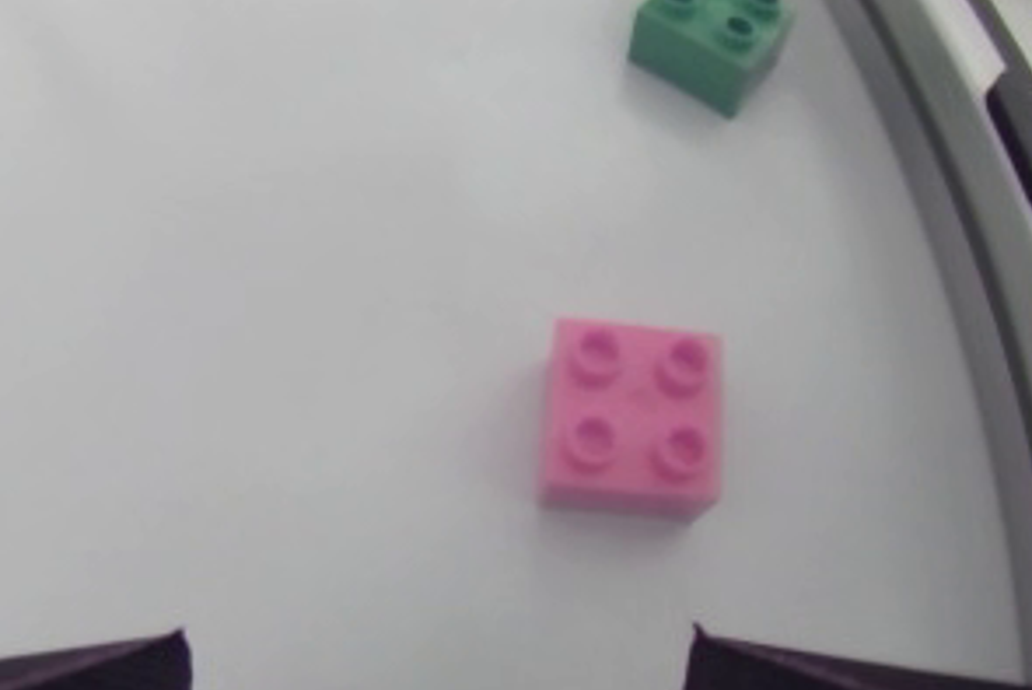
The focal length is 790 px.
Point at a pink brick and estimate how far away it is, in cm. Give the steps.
Position in the image: (634, 415)
Edge pixels: (625, 508), (643, 327)
Size in pixels = √((643 - 625)² + (508 - 327)²) = 182 px
Physical size ≈ 3.3 cm
Depth = focal length · physical size / size in pixels = 790 · 3.3 / 182 = 14.3 cm
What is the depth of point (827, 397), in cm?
15.5
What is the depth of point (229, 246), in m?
0.172
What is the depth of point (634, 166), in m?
0.173
